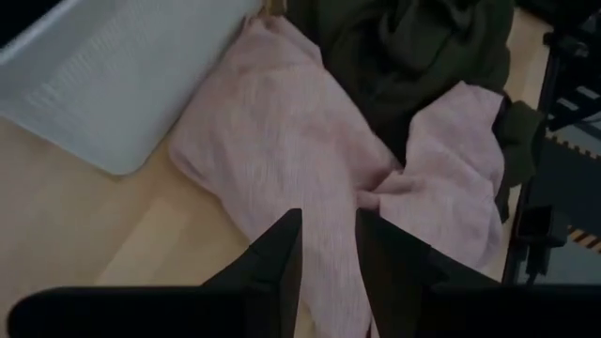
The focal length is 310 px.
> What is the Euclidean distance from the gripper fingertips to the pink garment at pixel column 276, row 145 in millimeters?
167
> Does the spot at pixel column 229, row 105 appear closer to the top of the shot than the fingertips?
yes
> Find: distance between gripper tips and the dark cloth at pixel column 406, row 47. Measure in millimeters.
283
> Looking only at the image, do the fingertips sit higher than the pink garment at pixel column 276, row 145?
no
